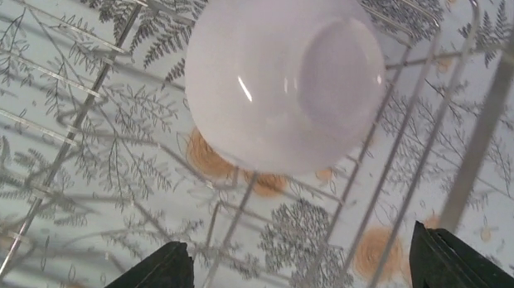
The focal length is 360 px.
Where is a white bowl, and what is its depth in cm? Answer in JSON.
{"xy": [285, 70], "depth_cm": 14.7}
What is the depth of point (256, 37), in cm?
14.9
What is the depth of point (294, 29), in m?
0.149
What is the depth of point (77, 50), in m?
0.231
